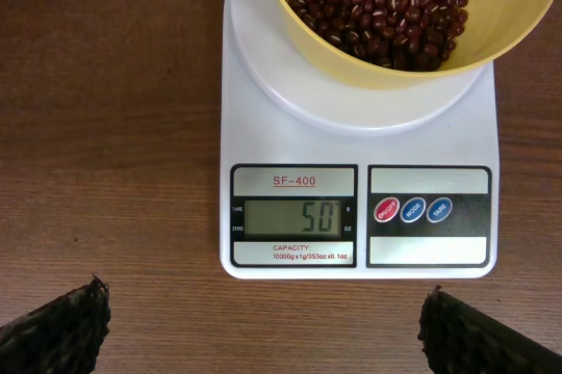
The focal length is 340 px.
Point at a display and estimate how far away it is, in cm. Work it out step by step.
Location: (276, 217)
Opposite edges: (245, 218), (339, 218)
Apparent size = 339 - 245 = 94 px
Real size: about 5.1 cm
Distance = focal length * real size / apparent size = 340 * 5.1 / 94 = 18.4 cm
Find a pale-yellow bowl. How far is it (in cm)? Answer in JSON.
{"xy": [503, 20], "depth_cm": 14.2}
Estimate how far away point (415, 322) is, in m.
0.196
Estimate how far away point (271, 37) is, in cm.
17.2
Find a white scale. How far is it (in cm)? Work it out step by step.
Location: (359, 167)
Opposite edges: (221, 139), (496, 139)
Apparent size = 496 - 221 = 275 px
Real size: about 15.2 cm
Distance = focal length * real size / apparent size = 340 * 15.2 / 275 = 18.8 cm
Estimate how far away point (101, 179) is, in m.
0.201
